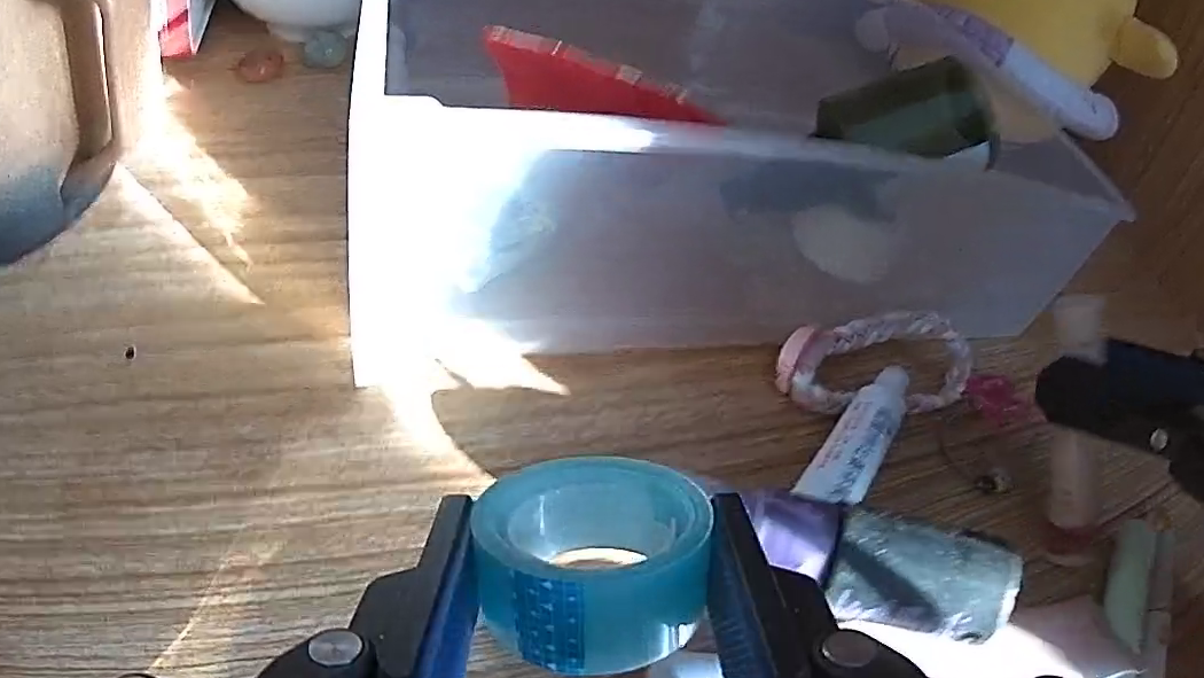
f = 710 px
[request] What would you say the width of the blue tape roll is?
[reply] 35mm
